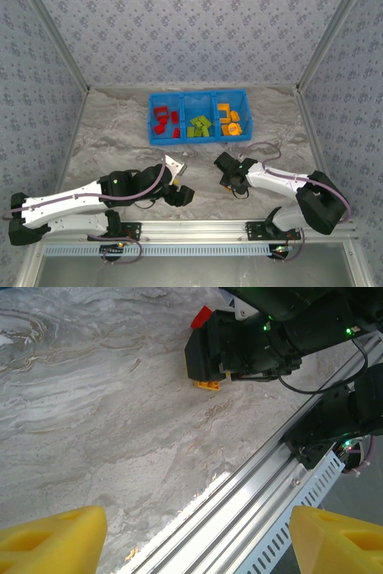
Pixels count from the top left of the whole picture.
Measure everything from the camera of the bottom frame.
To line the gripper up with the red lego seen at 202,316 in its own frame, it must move 7.6 cm up.
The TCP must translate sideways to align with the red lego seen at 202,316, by 0.6 cm right.
